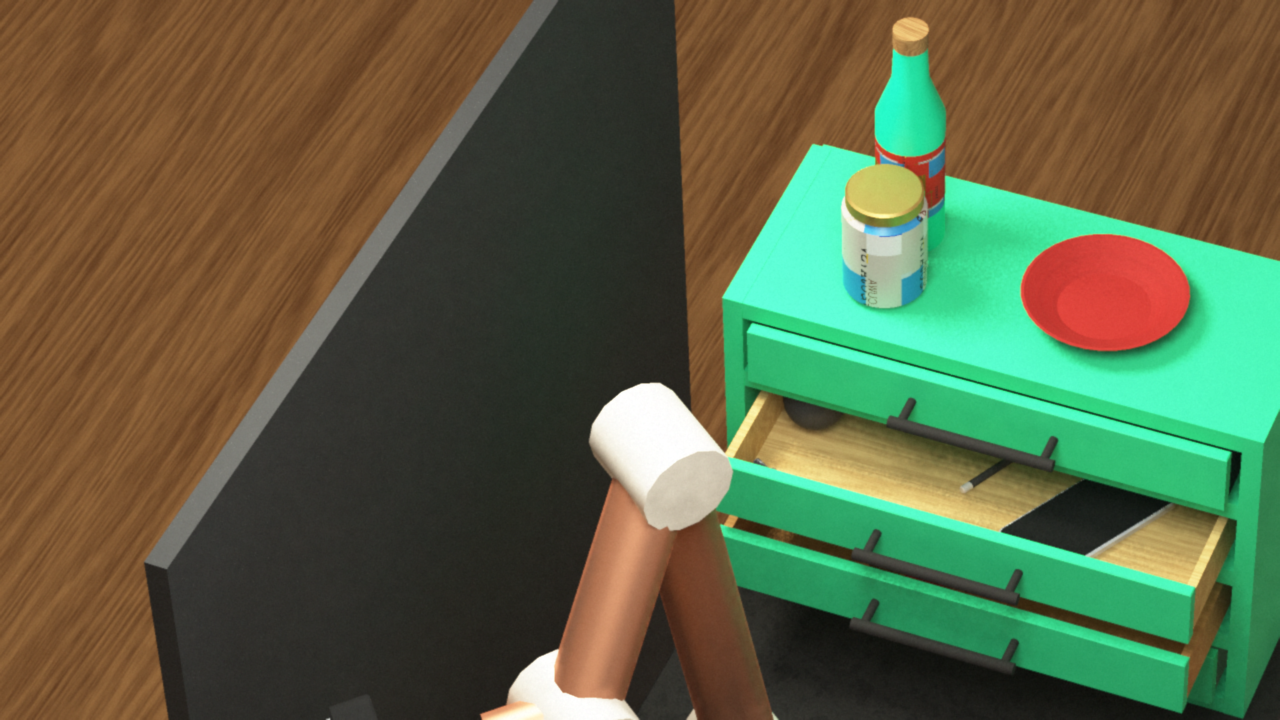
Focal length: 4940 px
true distance the phone at (1088, 518) to the bottle at (914, 121): 0.4 meters.
point (507, 123) depth (from camera): 4.2 meters.
point (1275, 580) to the jar at (884, 236) dist: 0.5 meters.
camera-to-plate at (1105, 292) distance: 4.2 meters.
the jar at (884, 236) compared to point (1201, 12), nearer: The jar at (884, 236).
point (1201, 12)–the plate at (1105, 292) distance: 2.3 meters.
range to the bottle at (914, 121): 4.2 meters.
